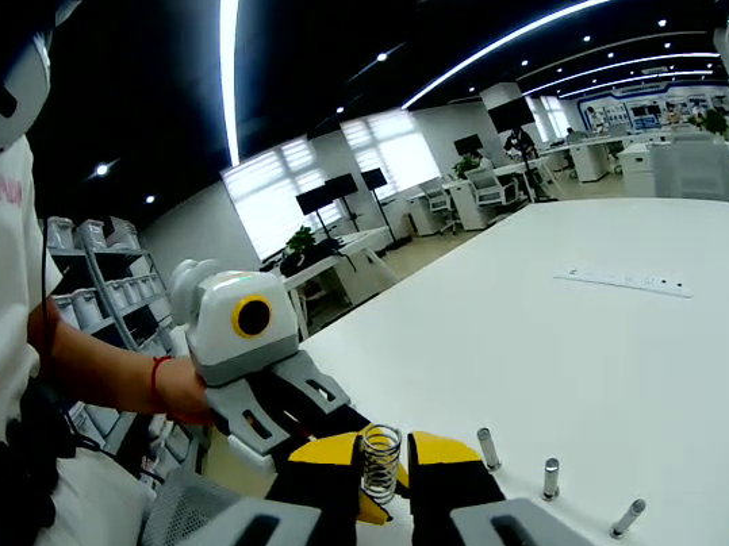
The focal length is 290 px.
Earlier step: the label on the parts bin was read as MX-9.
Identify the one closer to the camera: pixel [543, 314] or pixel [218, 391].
pixel [218, 391]
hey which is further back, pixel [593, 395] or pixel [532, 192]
pixel [532, 192]
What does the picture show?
It shows a gripper with yellow-tipped fingers holding a coiled metal spring near three small metal pins on a white table, with an office in the background.
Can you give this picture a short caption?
A gripper holds a metal spring beside a white table in a bright office.
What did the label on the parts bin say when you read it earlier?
It said MX-9.
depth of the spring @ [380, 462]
9.6cm
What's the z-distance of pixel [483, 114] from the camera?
573.1cm
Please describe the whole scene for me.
Your gripper's black and yellow fingers hold a metal spring at the edge of a white table, where three short metal pins stand and a white strip lies farther back. On the left, a person wearing a red bracelet has a hand at another white and grey device, with shelves of bins behind. Beyond the table is an office with desks, chairs, monitors, windows and a dark ceiling with strip lights.
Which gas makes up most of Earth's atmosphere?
Nitrogen.
